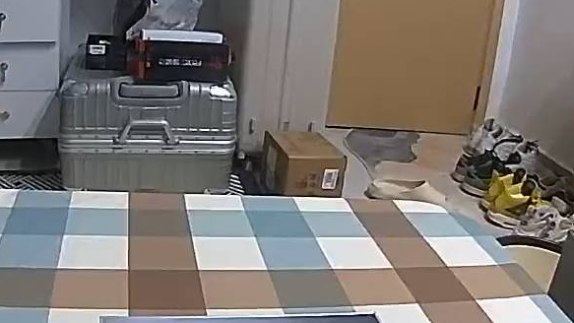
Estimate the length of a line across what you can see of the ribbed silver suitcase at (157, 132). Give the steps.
Physical span ≈ 47.1 cm
Edges: (59, 130), (236, 135)
Apparent span = √((236 - 59)² + (135 - 130)²) = 177 px
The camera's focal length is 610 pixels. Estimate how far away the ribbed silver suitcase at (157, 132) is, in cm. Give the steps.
Depth = focal length × physical span / apparent span = 610 × 47.1 / 177 = 162.3 cm
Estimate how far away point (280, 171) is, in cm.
168.3
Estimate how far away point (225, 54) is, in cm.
154.9
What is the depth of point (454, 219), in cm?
69.5
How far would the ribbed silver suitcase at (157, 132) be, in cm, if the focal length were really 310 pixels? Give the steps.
Depth = focal length × physical span / apparent span = 310 × 47.1 / 177 = 82.5 cm
